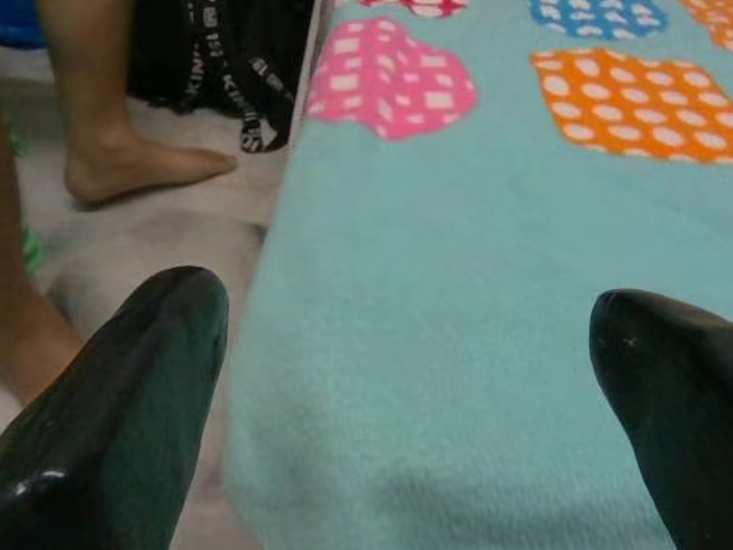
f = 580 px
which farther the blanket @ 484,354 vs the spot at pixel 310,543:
blanket @ 484,354
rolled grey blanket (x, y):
can't see any rolled grey blanket
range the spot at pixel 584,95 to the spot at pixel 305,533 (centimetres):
34.1
